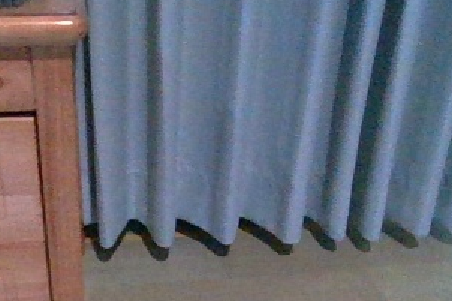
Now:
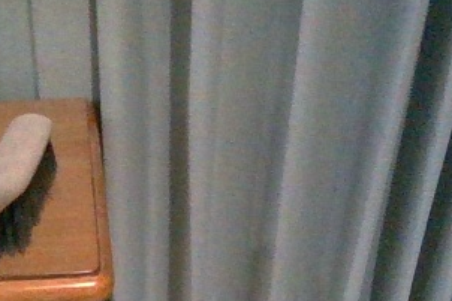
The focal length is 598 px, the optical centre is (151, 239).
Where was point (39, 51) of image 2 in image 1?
hidden
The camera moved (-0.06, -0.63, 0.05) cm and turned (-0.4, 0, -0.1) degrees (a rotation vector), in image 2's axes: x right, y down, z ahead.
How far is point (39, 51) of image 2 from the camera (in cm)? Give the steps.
Match in image 1: hidden, so can't triangulate
Estimated depth ≈ 71.4 cm
